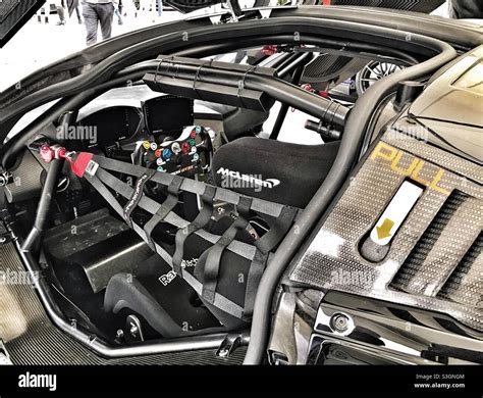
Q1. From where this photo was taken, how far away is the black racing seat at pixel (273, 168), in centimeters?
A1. 245.1 cm.

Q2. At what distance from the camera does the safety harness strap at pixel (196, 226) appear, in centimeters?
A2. 258.5 cm.

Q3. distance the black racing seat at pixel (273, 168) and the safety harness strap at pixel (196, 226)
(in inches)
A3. 13.5 in.

